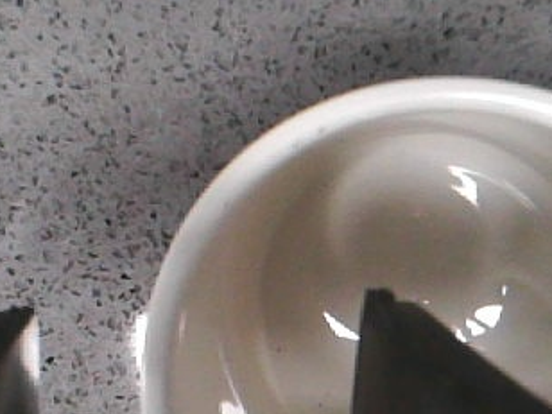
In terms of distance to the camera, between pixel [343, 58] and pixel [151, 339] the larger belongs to pixel [343, 58].
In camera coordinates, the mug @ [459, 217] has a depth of 21.9 centimeters.
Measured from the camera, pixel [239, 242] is 20.4 centimeters away.
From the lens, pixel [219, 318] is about 19.7 centimeters away.
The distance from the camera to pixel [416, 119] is 20.5 centimeters.
